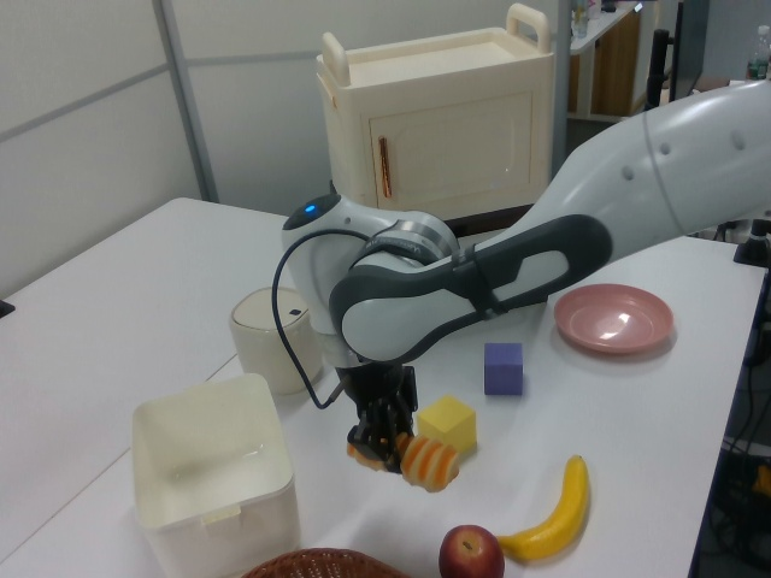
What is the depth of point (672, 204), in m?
0.581
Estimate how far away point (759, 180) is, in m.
0.557
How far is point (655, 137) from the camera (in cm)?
58.0
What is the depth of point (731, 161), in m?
0.555
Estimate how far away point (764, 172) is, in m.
0.554
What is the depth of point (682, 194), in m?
0.574
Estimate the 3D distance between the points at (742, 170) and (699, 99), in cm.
7.0
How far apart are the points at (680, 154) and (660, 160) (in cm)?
1.5
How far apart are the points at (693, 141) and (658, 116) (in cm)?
4.1
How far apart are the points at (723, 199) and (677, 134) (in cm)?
6.2
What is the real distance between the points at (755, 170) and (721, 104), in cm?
5.8
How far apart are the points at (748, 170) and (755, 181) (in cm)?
1.1
